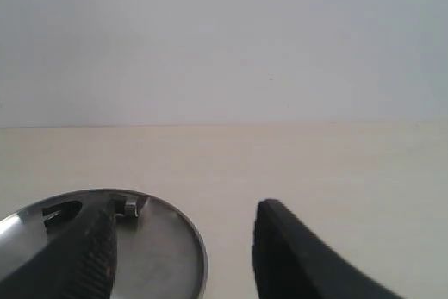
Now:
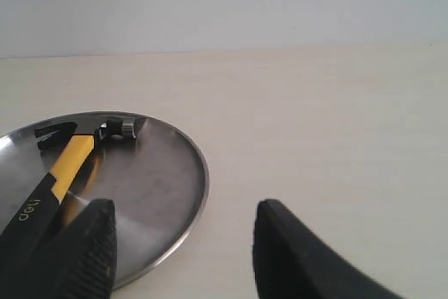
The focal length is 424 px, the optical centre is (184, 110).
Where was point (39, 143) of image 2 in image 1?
[45, 221]
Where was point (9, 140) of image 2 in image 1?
[17, 218]
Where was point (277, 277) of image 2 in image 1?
on the gripper
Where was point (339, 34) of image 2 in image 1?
[328, 111]
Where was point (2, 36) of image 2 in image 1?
[11, 108]
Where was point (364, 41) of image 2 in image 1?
[352, 119]
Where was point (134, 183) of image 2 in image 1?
[136, 266]
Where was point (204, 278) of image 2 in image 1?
out of view
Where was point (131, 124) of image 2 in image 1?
[134, 203]
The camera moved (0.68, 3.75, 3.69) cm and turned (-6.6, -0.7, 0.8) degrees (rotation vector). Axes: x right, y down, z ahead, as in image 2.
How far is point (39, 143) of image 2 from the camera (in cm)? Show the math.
In image 1: (45, 221)
Lens distortion: small
Corrected for the turn = (45, 221) rotated by (6.6, 0.7, -0.8) degrees = (55, 172)
Disparity in y = 172 - 143 = 29 px
Pixels from centre = 172 - 110 = 62 px
Depth = (focal length × move down - pixels from centre × move ahead) / disparity = (424 × 3.75 - 62 × 3.69) / 29 = (1590 - 228.78) / 29 = 1361.22 / 29 = 46.9 cm
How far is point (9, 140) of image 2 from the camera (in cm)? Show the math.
In image 1: (17, 218)
Lens distortion: small
Corrected for the turn = (17, 218) rotated by (6.6, 0.7, -0.8) degrees = (28, 169)
Disparity in y = 169 - 140 = 29 px
Pixels from centre = 169 - 110 = 59 px
Depth = (focal length × move down - pixels from centre × move ahead) / disparity = (424 × 3.75 - 59 × 3.69) / 29 = (1590 - 217.71) / 29 = 1372.29 / 29 = 47.3 cm
